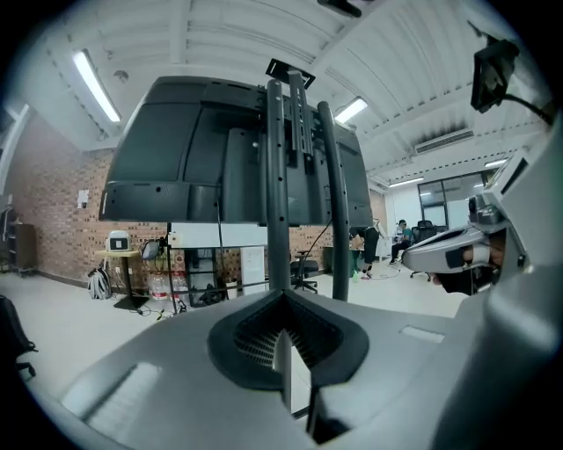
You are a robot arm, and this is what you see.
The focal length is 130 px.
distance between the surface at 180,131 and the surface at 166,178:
16.8 cm
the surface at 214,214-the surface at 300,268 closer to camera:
the surface at 214,214
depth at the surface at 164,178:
28.0 cm
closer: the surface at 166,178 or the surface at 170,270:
the surface at 166,178
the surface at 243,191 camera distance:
34.7 cm
